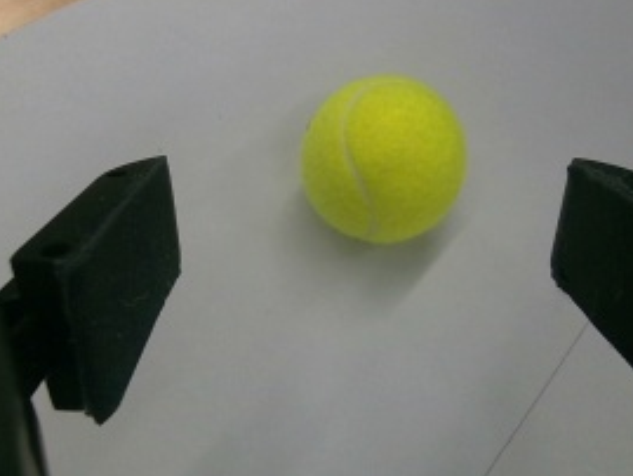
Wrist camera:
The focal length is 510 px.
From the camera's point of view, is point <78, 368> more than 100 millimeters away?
no
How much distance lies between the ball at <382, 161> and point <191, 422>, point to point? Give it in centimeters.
roughly 11.4 centimeters
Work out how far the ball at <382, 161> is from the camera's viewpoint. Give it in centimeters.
roughly 17.7 centimeters
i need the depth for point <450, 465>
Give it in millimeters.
roughly 185 millimeters
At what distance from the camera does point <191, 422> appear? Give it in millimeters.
roughly 182 millimeters
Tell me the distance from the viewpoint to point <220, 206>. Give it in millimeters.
roughly 226 millimeters
